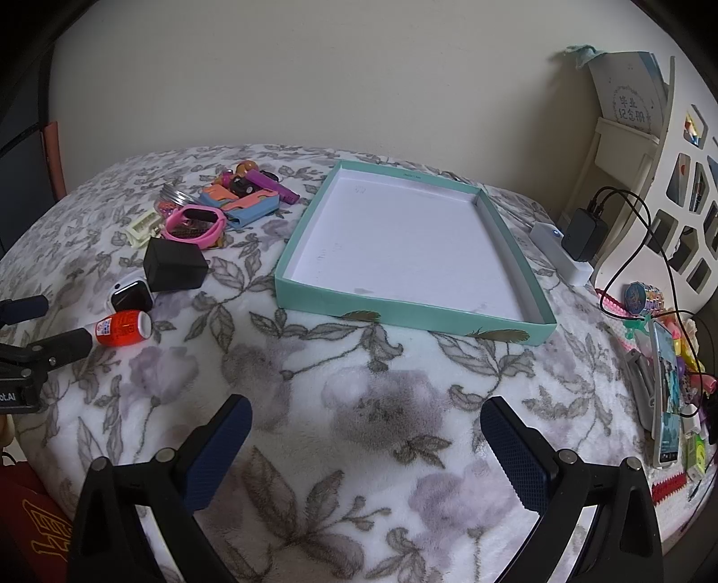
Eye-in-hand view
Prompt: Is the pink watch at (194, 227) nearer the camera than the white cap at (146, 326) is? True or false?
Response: False.

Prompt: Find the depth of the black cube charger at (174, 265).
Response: Around 17.7 cm.

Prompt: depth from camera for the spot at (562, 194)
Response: Around 48.7 cm.

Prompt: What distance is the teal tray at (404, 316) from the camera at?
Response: Around 20.1 cm.

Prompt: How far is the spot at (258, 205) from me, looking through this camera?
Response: Around 28.6 cm.

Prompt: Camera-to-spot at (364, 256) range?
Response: Around 26.0 cm.

